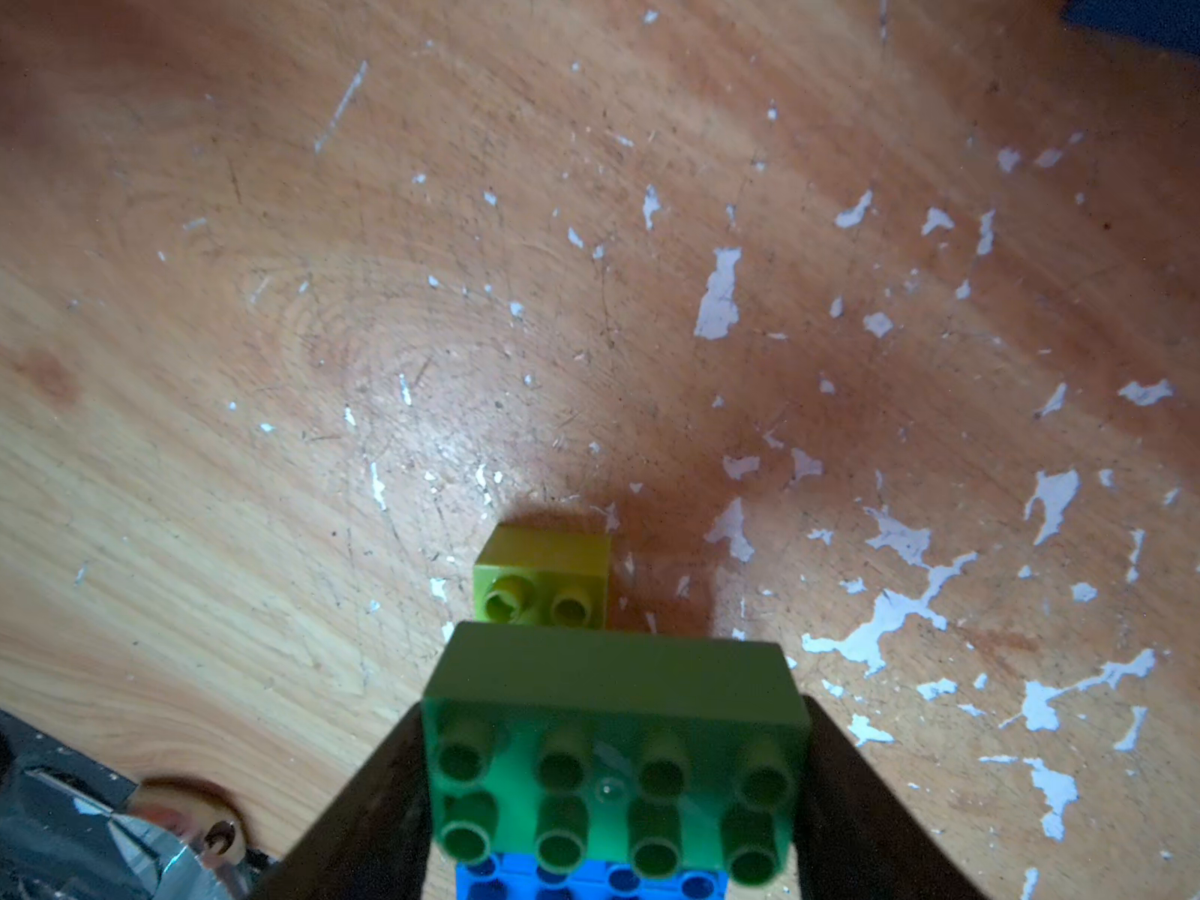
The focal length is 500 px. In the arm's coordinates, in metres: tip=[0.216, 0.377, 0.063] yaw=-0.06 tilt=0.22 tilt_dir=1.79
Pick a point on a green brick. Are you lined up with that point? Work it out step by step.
Green brick: pixel (611, 692)
Going straight down, the gripper lands at: (619, 728)
Error right in the picture ≈ -0.001 m
Error up in the picture ≈ 0.015 m
Picture right, in the arm's axes = (cos(yaw), sin(yaw)) = (cos(-0.06), sin(-0.06)) = (0.998, -0.060)
Picture up, in the arm's axes = (-sin(yaw), cos(yaw)) = (0.060, 0.998)
Move = error right × picture right + error up × picture up = -0.001 × (0.998, -0.060) + 0.015 × (0.060, 0.998) = (0.000, 0.015) m
New position = tip + move = (0.216, 0.377) + (0.000, 0.015) = (0.216, 0.392) m
Distance to move = √(0.000² + 0.015²) = 0.015 m
Lined up (within 0.02 m)? 0.015 < 0.02, so yes
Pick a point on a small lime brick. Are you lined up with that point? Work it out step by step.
Small lime brick: pixel (541, 576)
Going straight down, the gripper lands at: (619, 728)
Error right in the picture ≈ -0.020 m
Error up in the picture ≈ 0.014 m
Picture right, in the arm's axes = (cos(yaw), sin(yaw)) = (cos(-0.06), sin(-0.06)) = (0.998, -0.060)
Picture up, in the arm's axes = (-sin(yaw), cos(yaw)) = (0.060, 0.998)
Move = error right × picture right + error up × picture up = -0.020 × (0.998, -0.060) + 0.014 × (0.060, 0.998) = (-0.019, 0.015) m
New position = tip + move = (0.216, 0.377) + (-0.019, 0.015) = (0.197, 0.392) m
Distance to move = √((-0.019)² + 0.015²) = 0.024 m
Lined up (within 0.02 m)? 0.024 ≥ 0.02, so no
